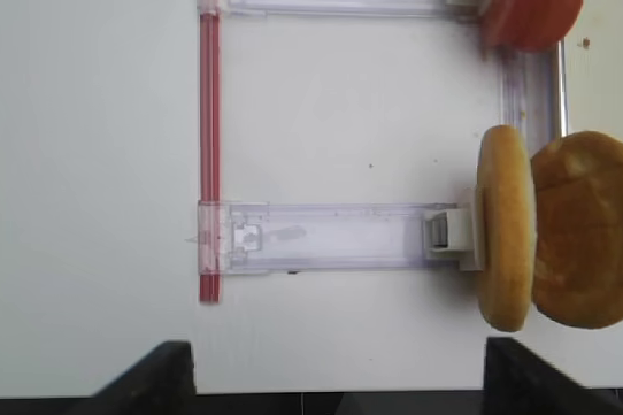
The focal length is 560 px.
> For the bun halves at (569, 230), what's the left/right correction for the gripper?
right: 105 millimetres
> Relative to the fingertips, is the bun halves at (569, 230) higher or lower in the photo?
higher
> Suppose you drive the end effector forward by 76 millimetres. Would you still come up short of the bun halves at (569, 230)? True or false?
true
